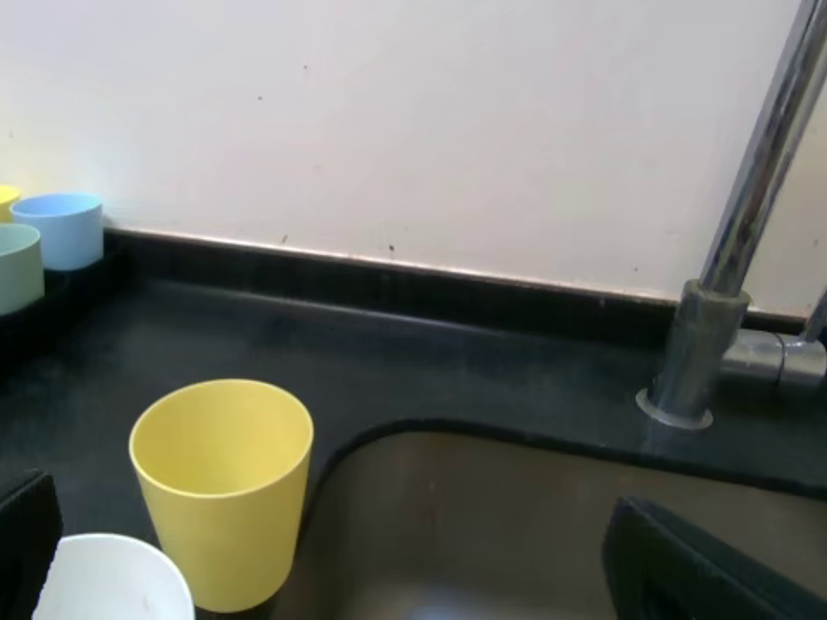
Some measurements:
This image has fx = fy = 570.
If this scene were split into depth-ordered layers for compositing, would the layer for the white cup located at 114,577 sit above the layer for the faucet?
yes
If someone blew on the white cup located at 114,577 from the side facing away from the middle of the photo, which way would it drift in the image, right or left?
right
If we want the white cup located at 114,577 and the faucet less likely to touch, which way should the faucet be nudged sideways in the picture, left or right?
right
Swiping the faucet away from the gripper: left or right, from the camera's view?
right
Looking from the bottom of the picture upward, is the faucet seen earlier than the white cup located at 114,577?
no
